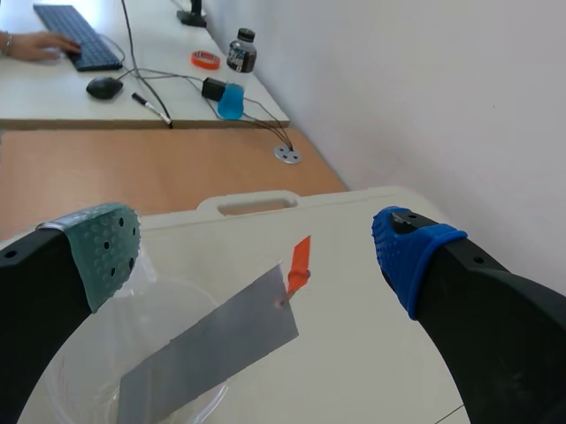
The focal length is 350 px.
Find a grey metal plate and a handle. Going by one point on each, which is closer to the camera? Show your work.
Grey metal plate: pixel (252, 324), depth ≈ 17.8 cm
Handle: pixel (233, 203), depth ≈ 40.6 cm
Compare the depths: 17.8 < 40.6
Closer: grey metal plate
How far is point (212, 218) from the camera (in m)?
0.36
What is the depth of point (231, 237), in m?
0.36
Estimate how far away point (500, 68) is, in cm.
52.8
